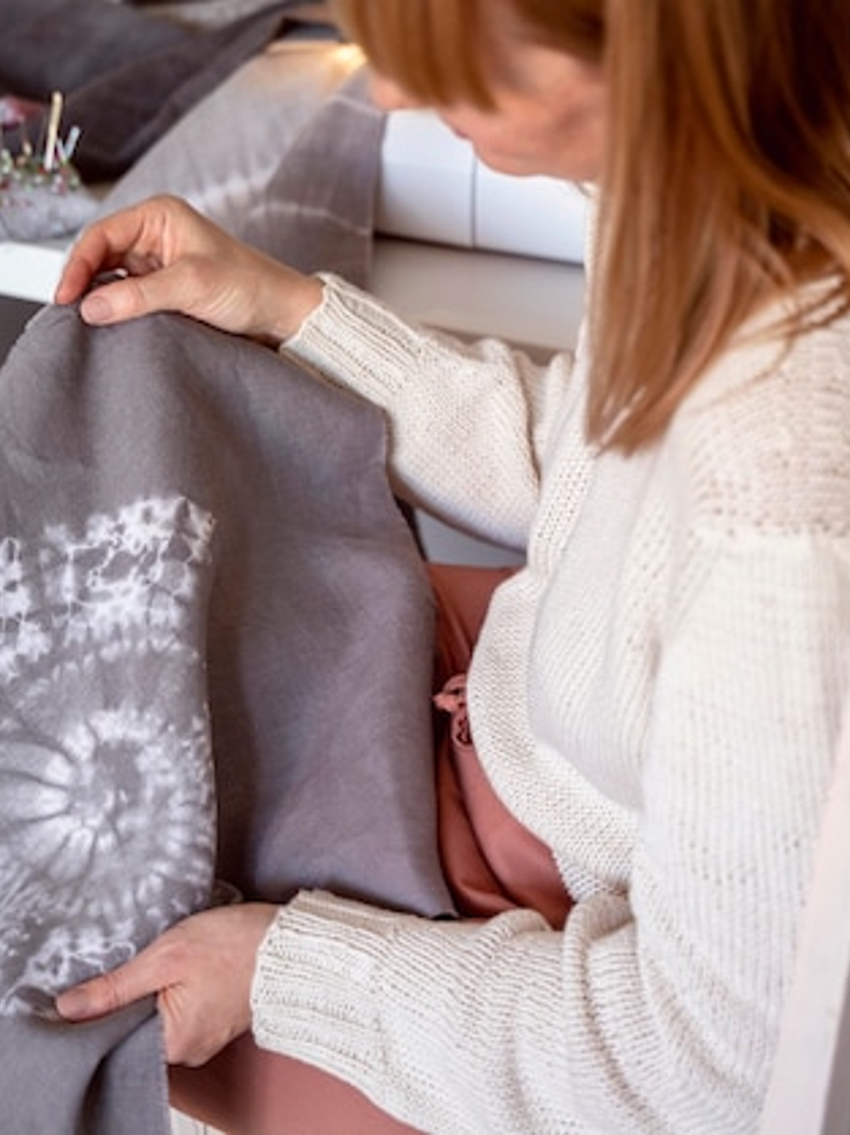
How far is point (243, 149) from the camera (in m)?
1.40
